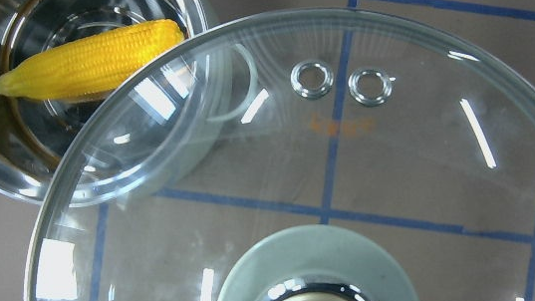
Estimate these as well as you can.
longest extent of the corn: 0.180 m
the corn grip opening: 0.050 m
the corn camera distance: 0.423 m
